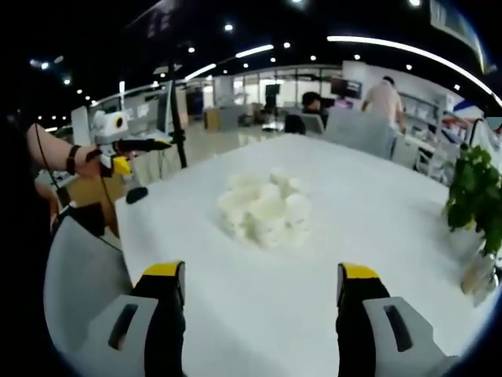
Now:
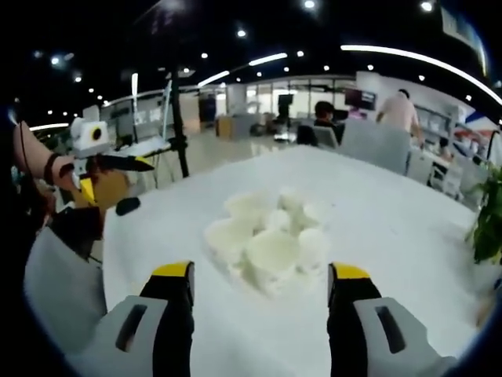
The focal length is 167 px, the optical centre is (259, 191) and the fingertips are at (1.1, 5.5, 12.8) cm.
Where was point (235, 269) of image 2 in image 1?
[240, 229]
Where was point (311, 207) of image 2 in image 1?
[295, 180]
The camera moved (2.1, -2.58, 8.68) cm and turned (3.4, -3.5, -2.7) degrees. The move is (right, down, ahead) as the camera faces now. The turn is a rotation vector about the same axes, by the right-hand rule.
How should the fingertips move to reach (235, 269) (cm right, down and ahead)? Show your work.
Same point in image 1: (240, 229)
Lens distortion: too large to triangulate
Depth: about 24.7 cm
Right of the camera: about -3.8 cm
Down from the camera: about 12.7 cm
From the fingertips = (right, down, depth) - fingertips = (-3.8, 12.7, 24.7) - (1.1, 5.5, 12.8) = (-4.9, 7.2, 11.9) cm
Between the fingers? no
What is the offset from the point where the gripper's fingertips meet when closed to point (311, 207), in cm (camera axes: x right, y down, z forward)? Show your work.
Same point in image 1: (295, 180)
Lens distortion: too large to triangulate
Depth: about 29.3 cm
Right of the camera: about 9.5 cm
Down from the camera: about 3.0 cm
From the fingertips = (right, down, depth) - fingertips = (9.5, 3.0, 29.3) - (1.1, 5.5, 12.8) = (8.4, -2.5, 16.5) cm
Between the fingers? no
